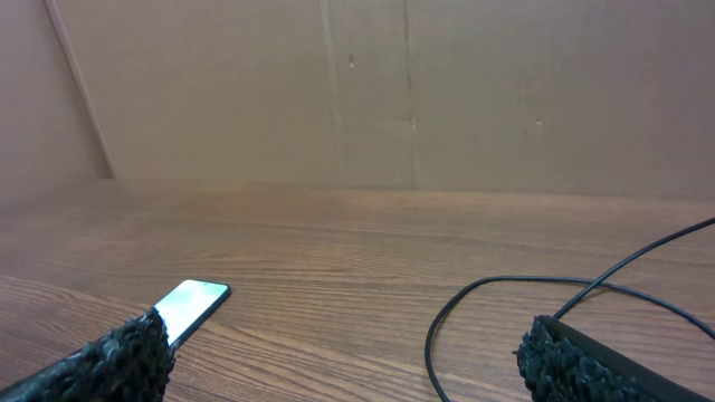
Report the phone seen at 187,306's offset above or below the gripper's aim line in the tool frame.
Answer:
Down by 211 millimetres.
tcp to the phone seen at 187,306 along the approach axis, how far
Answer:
Approx. 250 millimetres.
